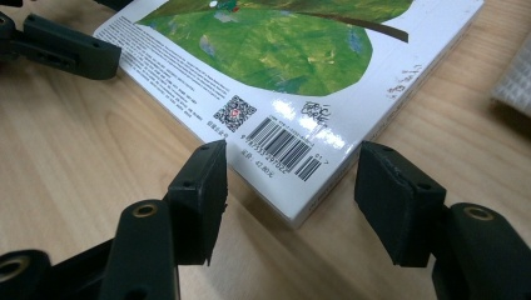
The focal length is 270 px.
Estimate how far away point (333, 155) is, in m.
0.093
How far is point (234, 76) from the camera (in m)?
0.136
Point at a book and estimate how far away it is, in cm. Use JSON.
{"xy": [284, 76], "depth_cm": 12.7}
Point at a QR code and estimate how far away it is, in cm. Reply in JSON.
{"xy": [233, 115], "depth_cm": 11.5}
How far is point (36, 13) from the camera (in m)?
0.222
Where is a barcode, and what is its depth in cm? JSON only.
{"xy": [282, 146], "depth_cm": 9.8}
